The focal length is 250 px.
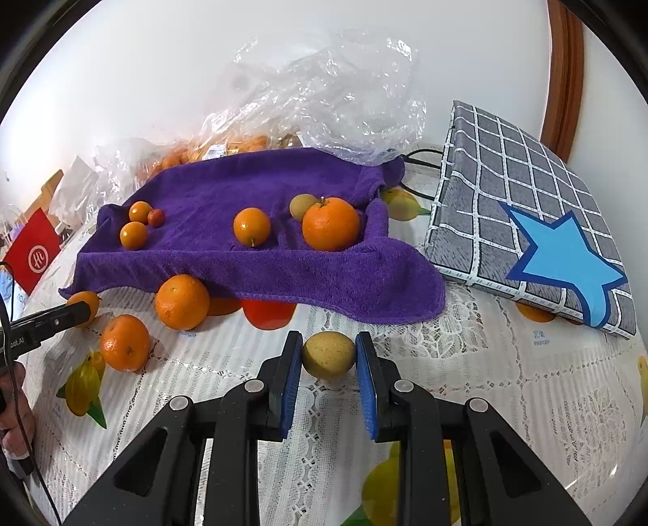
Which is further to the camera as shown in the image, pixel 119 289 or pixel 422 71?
pixel 422 71

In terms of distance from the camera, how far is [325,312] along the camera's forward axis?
0.158 metres

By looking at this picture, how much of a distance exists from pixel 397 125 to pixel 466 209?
0.429 feet

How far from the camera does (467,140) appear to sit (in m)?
0.229

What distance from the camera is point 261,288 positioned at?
157mm

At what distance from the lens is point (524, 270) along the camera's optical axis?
138 mm

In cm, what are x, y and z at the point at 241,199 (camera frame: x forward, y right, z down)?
(26.2, -9.8, -8.5)

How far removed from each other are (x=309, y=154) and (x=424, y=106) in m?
0.152

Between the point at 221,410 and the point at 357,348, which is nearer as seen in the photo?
the point at 221,410

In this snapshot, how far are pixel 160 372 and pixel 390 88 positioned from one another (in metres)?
0.339

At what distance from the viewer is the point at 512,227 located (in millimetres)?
177

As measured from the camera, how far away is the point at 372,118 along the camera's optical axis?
26.1cm

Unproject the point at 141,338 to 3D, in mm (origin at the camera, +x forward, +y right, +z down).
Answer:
(128, -124, 42)

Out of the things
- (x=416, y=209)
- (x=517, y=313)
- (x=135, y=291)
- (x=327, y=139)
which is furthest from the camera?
(x=327, y=139)

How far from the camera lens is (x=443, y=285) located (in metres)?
0.148

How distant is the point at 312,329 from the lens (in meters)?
0.150

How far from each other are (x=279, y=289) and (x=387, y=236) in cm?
7.7

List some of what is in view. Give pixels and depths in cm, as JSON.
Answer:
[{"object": "small yellow-green fruit", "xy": [329, 355], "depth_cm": 10.6}, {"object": "grey checked bag", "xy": [498, 181], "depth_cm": 21.5}]
